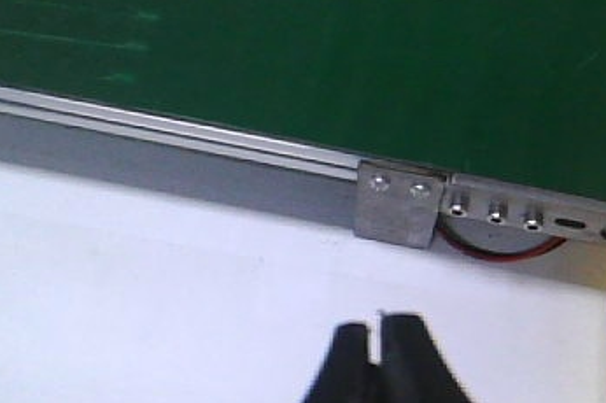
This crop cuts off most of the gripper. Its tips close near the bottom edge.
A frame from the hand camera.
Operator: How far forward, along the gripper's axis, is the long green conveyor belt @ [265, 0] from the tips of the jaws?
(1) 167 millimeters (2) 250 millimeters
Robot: 2
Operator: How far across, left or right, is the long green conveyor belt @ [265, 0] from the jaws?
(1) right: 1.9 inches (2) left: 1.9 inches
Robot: 2
